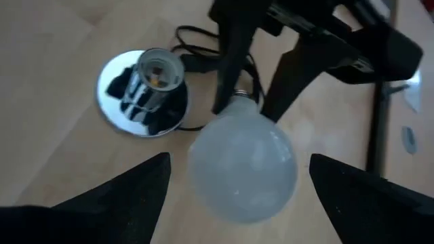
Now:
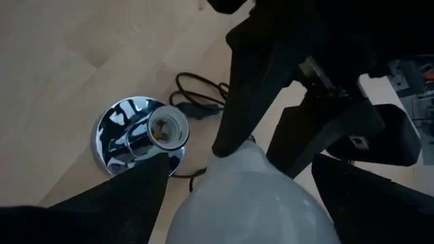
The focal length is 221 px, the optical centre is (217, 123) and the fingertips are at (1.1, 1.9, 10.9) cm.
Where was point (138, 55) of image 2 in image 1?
[135, 11]
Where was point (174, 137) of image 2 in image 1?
[171, 82]
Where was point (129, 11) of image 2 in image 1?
out of view
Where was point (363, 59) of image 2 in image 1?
out of view
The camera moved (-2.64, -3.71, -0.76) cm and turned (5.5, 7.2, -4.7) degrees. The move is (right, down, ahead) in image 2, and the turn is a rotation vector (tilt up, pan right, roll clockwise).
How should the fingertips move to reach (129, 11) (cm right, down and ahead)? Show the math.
Match in image 1: out of view, so can't triangulate
Depth by eye ≈ 28.2 cm
Right of the camera ≈ -11.4 cm
Down from the camera ≈ -14.4 cm
Offset = (right, down, depth) - fingertips = (-11.4, -14.4, 28.2) - (1.1, 1.9, 10.9) = (-12.5, -16.3, 17.3) cm
Between the fingers? no
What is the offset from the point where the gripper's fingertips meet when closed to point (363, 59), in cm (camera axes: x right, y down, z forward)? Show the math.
Match in image 1: out of view, so can't triangulate
Depth by eye ≈ 12.2 cm
Right of the camera = (x - centre x) * depth / focal length = (363 - 217) * 12.2 / 221 = 8.1 cm
Down from the camera = (y - centre y) * depth / focal length = (59 - 123) * 12.2 / 221 = -3.5 cm
Offset = (right, down, depth) - fingertips = (8.1, -3.5, 12.2) - (1.1, 1.9, 10.9) = (7.0, -5.4, 1.3) cm
Between the fingers? no
